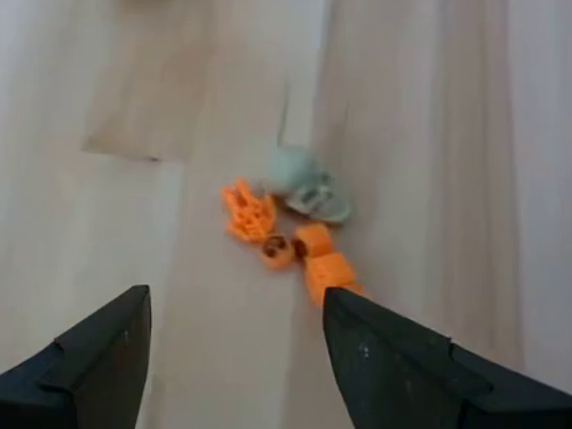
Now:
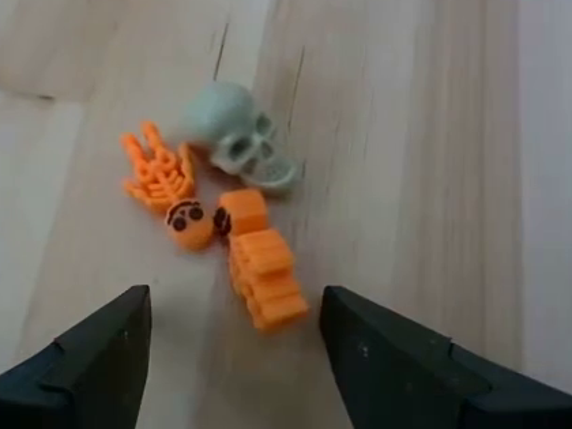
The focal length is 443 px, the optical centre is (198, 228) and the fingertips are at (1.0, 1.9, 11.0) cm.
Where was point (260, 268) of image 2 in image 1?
[333, 282]
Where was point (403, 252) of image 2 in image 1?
[432, 266]
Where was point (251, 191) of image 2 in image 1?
[318, 225]
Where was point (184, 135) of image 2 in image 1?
[268, 188]
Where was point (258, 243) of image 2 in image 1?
[328, 263]
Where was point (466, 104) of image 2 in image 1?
[474, 148]
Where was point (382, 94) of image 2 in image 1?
[409, 144]
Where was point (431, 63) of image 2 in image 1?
[445, 117]
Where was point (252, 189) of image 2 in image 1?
[319, 224]
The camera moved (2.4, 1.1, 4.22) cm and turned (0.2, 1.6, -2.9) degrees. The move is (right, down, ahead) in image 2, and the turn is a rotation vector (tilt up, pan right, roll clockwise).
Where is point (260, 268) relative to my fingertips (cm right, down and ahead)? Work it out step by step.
Match in image 1: (333, 282)
Lens distortion: small
With the camera's turn undone = (333, 282) rotated by (-0.2, -1.6, 2.9) degrees = (317, 290)
Shift in x = 317 − 260 = 57 px
Pixels from centre = 317 − 198 = 119 px
Depth = (focal length × move right − pixels from centre × move ahead) / shift = (443 × 2.4 − 119 × 4.22) / 57 = (1063.2 − 502.18) / 57 = 561.02 / 57 = 9.8 cm
Right of the camera = (x − centre x) × depth / focal length = (260 − 198) × 9.8 / 443 = 1.4 cm
Down from the camera = (y − centre y) × depth / focal length = (268 − 228) × 9.8 / 443 = 0.9 cm
Offset = (right, down, depth) − fingertips = (1.4, 0.9, 9.8) − (1.0, 1.9, 11.0) = (0.4, -1.0, -1.2) cm
Between the fingers? maybe
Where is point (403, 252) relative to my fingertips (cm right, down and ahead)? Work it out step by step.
Match in image 1: (432, 266)
Lens distortion: small
With the camera's turn undone = (432, 266) rotated by (-0.2, -1.6, 2.9) degrees = (414, 278)
Shift in y = 278 − 252 = 26 px
Pixels from centre = 278 − 228 = 50 px
Depth = (focal length × move down − pixels from centre × move ahead) / shift = (443 × 1.1 − 50 × 4.22) / 26 = (487.3 − 211) / 26 = 276.3 / 26 = 10.6 cm
Right of the camera = (x − centre x) × depth / focal length = (403 − 198) × 10.6 / 443 = 4.9 cm
Down from the camera = (y − centre y) × depth / focal length = (252 − 228) × 10.6 / 443 = 0.6 cm
Offset = (right, down, depth) − fingertips = (4.9, 0.6, 10.6) − (1.0, 1.9, 11.0) = (3.9, -1.3, -0.4) cm
Between the fingers? maybe
